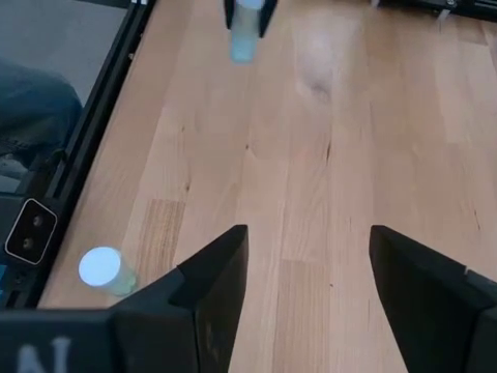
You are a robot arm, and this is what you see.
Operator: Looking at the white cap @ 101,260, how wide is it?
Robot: ~1.1 inches
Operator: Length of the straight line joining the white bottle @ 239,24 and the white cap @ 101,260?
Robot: ~8.4 inches
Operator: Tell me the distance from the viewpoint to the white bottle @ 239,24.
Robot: ~11.0 inches
